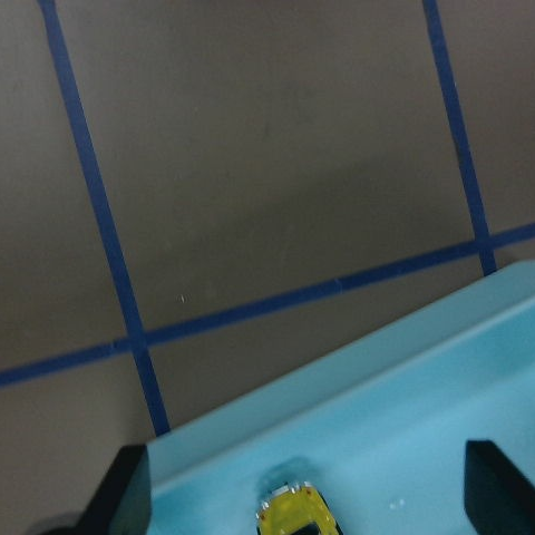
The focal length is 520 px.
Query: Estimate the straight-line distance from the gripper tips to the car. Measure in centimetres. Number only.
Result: 20
